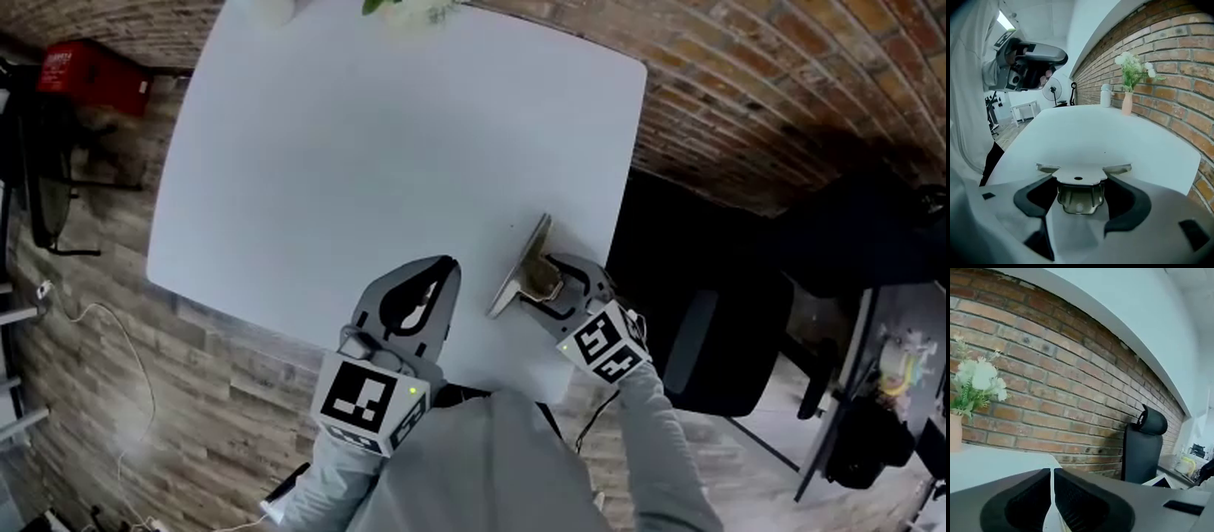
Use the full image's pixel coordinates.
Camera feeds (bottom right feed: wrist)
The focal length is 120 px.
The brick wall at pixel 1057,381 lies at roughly 51.6 centimeters from the camera.
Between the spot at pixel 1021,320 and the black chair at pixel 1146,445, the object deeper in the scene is the black chair at pixel 1146,445.
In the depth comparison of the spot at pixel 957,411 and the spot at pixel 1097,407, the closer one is the spot at pixel 957,411.
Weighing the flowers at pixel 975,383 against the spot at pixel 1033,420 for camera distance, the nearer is the flowers at pixel 975,383.
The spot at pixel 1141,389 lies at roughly 91.4 centimeters from the camera.
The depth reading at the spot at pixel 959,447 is 25.4 centimeters.
